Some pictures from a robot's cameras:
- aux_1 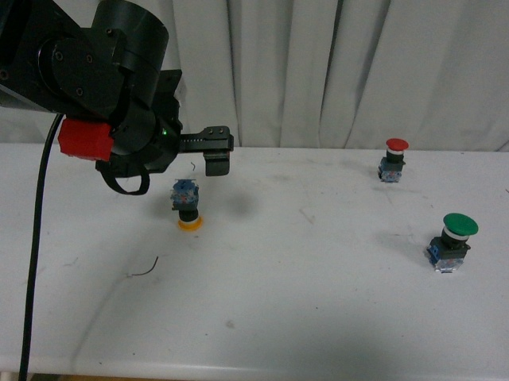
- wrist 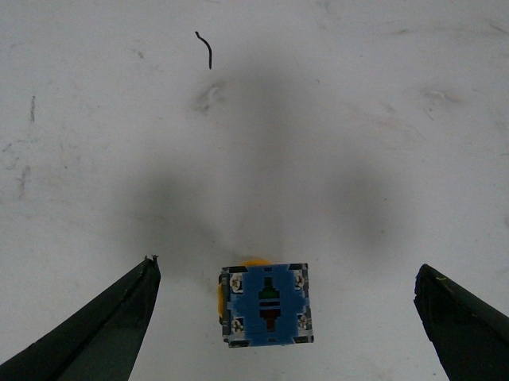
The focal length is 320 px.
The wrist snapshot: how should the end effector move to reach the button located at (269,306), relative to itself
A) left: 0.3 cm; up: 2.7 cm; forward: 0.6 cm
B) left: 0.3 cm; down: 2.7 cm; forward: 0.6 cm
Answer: B) left: 0.3 cm; down: 2.7 cm; forward: 0.6 cm
